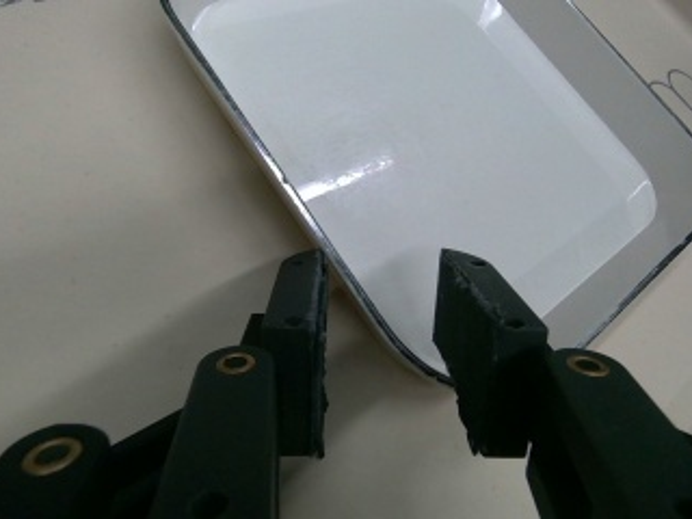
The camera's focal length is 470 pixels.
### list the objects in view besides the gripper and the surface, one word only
Tray

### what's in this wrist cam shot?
A two-jawed gripper is positioned over the edge of a shallow rectangular tray with a dark rim, resting on a pale surface.

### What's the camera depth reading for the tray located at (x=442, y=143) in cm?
16.2

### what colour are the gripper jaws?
The gripper jaws are black.

